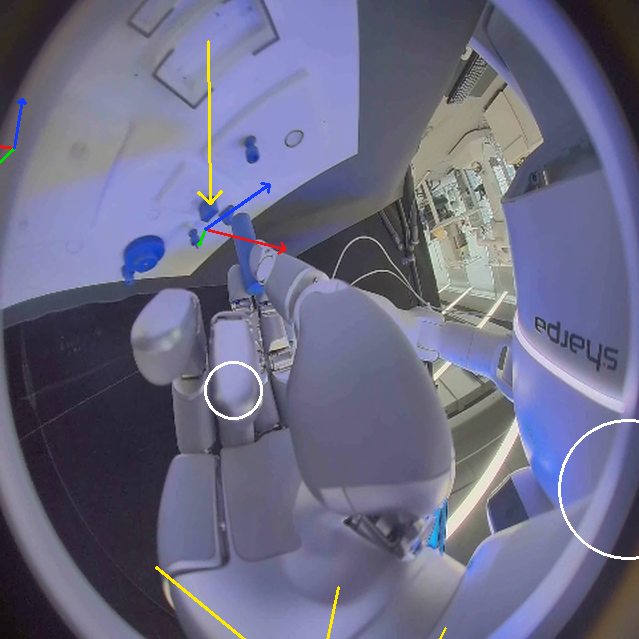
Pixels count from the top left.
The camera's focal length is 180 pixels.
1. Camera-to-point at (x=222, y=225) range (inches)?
10.2
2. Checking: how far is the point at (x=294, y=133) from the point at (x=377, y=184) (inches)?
12.3
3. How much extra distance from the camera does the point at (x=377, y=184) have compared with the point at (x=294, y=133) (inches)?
9.0
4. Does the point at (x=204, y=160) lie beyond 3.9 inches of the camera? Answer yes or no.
Yes
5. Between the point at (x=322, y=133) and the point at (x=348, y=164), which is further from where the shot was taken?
point at (x=348, y=164)
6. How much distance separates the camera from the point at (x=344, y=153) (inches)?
9.0
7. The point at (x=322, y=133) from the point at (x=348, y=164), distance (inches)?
4.2
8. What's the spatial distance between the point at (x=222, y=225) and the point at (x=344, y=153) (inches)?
8.4
